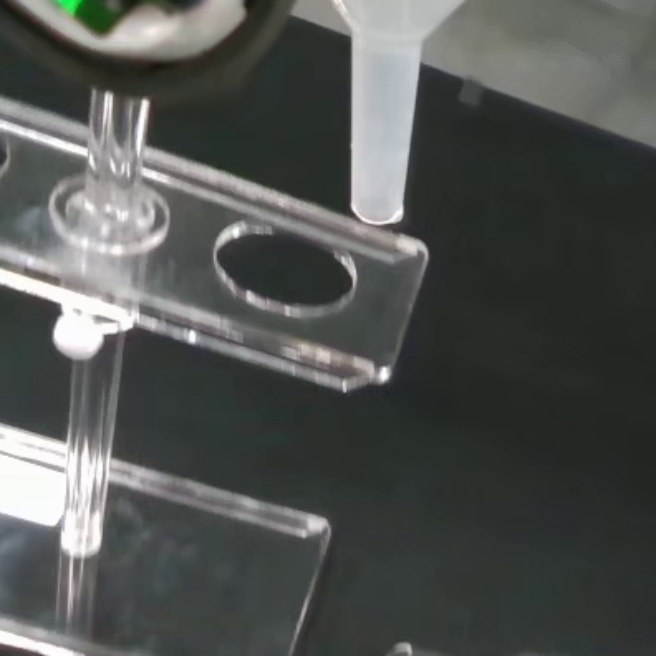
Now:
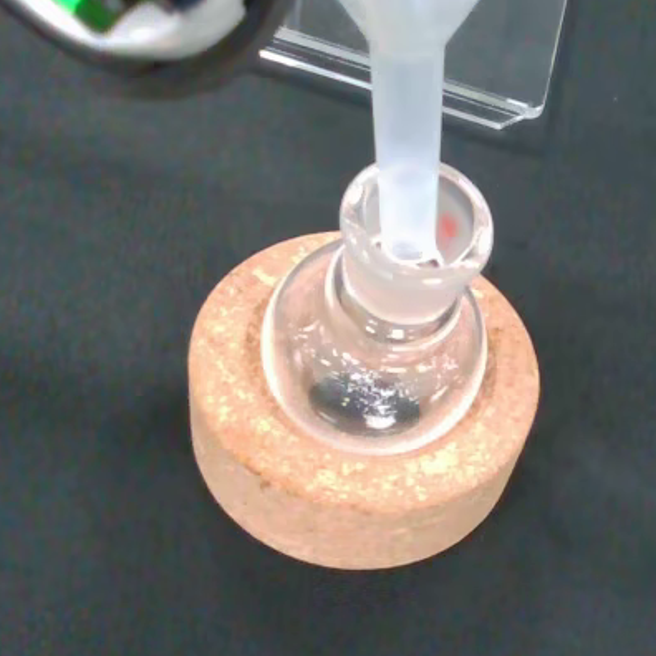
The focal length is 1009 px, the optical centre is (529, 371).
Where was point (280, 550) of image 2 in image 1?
out of view
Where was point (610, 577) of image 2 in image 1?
out of view
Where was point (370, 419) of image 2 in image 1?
out of view
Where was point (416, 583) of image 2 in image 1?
out of view
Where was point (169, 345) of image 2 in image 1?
out of view
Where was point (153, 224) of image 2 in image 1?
out of view
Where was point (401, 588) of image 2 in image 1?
out of view
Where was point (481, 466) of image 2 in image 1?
out of view
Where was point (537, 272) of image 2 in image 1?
out of view
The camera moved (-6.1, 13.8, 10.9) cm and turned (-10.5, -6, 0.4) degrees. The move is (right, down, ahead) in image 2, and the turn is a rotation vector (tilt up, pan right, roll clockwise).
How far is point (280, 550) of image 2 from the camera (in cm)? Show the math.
Match in image 1: out of view, so can't triangulate
Depth by eye: about 22.6 cm
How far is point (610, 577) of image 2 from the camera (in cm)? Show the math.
Match in image 1: out of view, so can't triangulate
Depth by eye: about 24.5 cm
